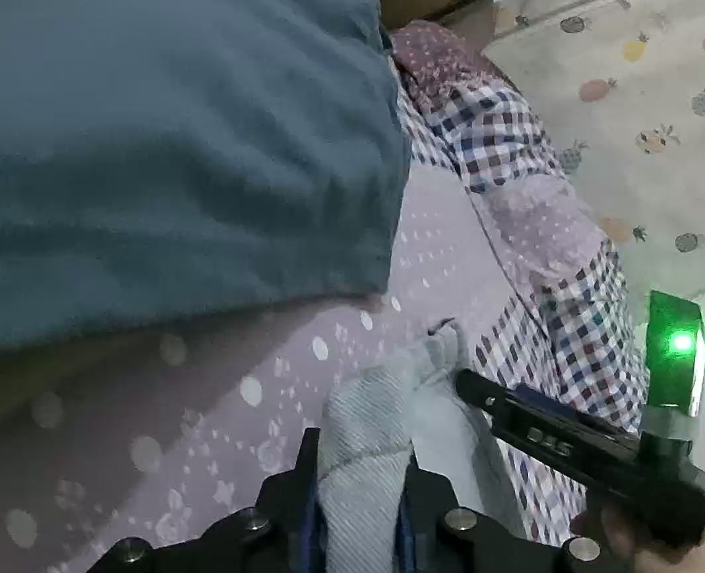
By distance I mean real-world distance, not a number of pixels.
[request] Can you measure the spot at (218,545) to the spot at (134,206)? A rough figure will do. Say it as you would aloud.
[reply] Seven centimetres
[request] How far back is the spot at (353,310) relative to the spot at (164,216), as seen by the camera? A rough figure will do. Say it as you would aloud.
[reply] Thirteen centimetres
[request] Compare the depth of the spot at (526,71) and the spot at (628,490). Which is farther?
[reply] The spot at (526,71)
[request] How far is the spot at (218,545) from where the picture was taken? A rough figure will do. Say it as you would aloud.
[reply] Six centimetres
